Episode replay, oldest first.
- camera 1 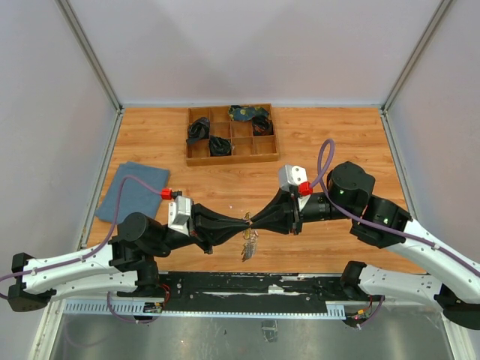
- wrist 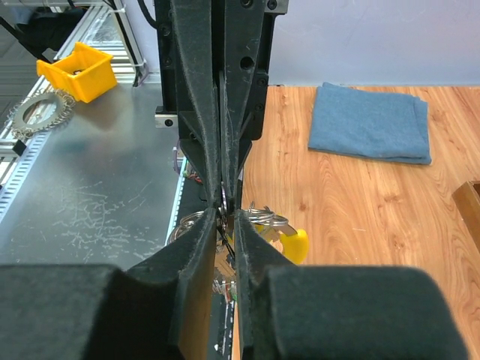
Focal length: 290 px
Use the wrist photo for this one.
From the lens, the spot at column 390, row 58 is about 72.0 cm away.
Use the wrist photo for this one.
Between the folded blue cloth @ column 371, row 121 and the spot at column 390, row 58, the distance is 21.2 cm.
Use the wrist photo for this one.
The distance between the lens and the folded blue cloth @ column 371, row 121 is 63.5 cm.
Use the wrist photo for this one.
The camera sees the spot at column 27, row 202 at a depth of 58.5 cm.
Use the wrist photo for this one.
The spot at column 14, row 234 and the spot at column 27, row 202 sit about 7.0 cm from each other.
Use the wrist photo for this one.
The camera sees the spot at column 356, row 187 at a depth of 56.4 cm.
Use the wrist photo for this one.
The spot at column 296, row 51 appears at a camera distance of 72.6 cm.
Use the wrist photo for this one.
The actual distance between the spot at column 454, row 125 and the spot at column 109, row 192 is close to 75.3 cm.
